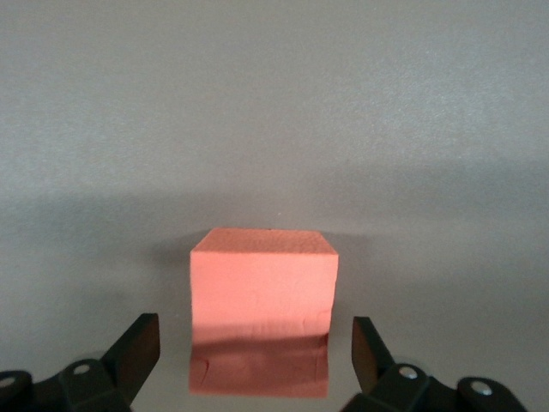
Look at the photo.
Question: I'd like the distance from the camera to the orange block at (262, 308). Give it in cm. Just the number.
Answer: 13.2

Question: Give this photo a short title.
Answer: Coral block between gripper fingers

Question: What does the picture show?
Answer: A coral-coloured block sits on a plain grey surface, with two black gripper fingers reaching in from the bottom on either side of it.

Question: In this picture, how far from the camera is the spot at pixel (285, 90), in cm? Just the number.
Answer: 17.7

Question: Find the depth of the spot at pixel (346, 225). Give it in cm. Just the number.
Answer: 18.6

